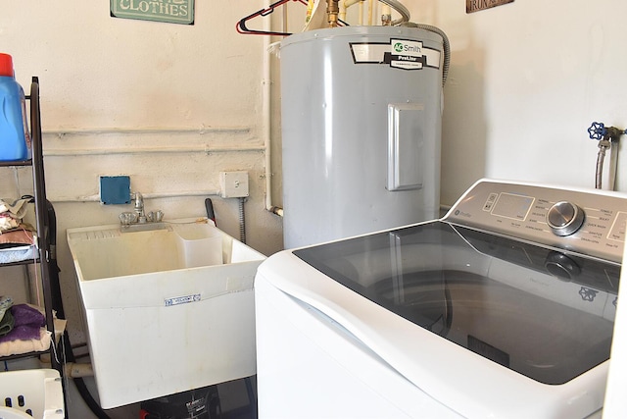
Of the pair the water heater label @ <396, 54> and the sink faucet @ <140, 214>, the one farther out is the sink faucet.
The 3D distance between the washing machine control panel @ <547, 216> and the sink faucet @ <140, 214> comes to 139 centimetres.
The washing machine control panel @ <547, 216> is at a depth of 165 centimetres.
